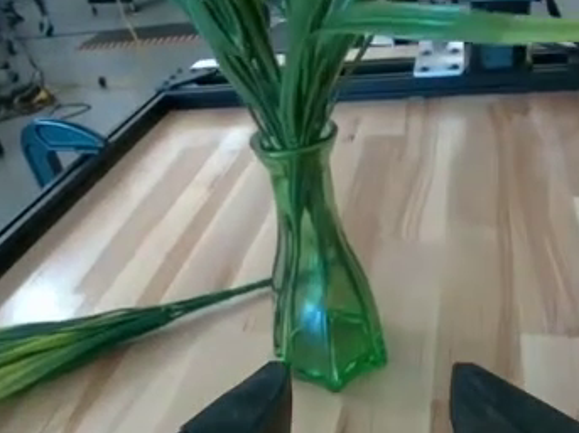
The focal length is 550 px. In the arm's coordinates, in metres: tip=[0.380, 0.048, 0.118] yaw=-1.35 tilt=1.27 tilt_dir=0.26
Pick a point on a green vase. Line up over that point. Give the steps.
Green vase: at (323, 265)
Spot straight below the gripper: below the picture
Offset right in the picture ≈ -0.020 m
Offset up in the picture ≈ 0.120 m
Picture right, in the arm's axes = (cos(yaw), sin(yaw)) = (cos(-1.35), sin(-1.35)) = (0.219, -0.976)
Picture up, in the arm's axes = (-sin(yaw), cos(yaw)) = (0.976, 0.219)
Move = offset right · picture right + offset up · picture up = -0.020 · (0.219, -0.976) + 0.120 · (0.976, 0.219) = (0.113, 0.046) m
Goal = tip + move = (0.380, 0.048) + (0.113, 0.046) = (0.493, 0.094) m
Distance to move = √(0.113² + 0.046²) = 0.122 m
Lined up before moving (within 0.02 m)? 0.122 ≥ 0.02, so no
